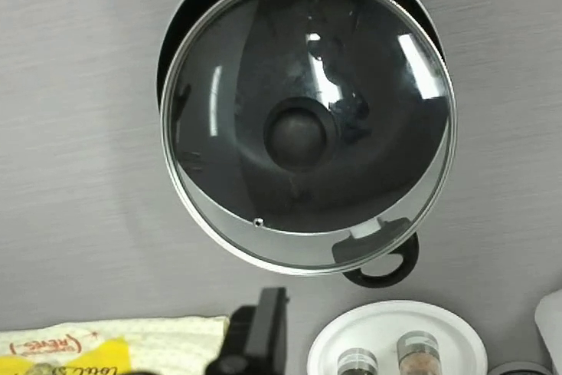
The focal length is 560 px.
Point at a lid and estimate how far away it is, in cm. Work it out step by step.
Position in the image: (309, 100)
Edge pixels: (163, 134), (453, 110)
Size in the image = sqrt((453 - 163)^2 + (134 - 110)^2) = 291 px
True size ≈ 24.3 cm
Depth = focal length * true size / size in the image = 560 * 24.3 / 291 = 46.8 cm
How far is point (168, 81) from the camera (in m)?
0.454
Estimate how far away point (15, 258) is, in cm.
68.7
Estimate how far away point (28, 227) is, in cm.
66.3
